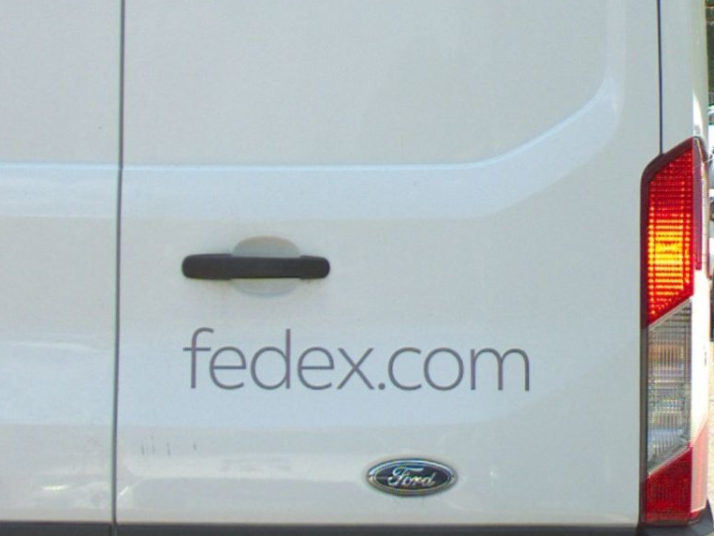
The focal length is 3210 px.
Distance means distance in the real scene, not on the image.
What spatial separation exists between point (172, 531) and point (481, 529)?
495 mm

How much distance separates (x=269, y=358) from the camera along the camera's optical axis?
203 inches

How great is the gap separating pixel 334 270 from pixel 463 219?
22 cm

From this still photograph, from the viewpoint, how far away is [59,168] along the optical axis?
5.16 meters

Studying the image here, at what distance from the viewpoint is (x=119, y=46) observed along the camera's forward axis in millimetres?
5223

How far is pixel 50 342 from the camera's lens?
518 centimetres

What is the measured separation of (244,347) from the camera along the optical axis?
16.9ft

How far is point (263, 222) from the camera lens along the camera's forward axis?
5206mm

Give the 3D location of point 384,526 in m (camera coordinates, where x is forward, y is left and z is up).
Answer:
(5.14, -0.04, -0.41)

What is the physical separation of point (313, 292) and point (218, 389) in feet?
0.71

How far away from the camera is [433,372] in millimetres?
5153

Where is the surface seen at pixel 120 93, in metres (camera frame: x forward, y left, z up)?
(5.21, 0.39, 0.28)

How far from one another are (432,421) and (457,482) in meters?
0.11

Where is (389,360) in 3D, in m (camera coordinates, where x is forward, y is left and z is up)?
(5.15, -0.05, -0.15)

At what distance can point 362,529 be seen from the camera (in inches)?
203

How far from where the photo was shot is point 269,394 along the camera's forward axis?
514 centimetres

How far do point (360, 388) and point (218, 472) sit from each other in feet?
0.87
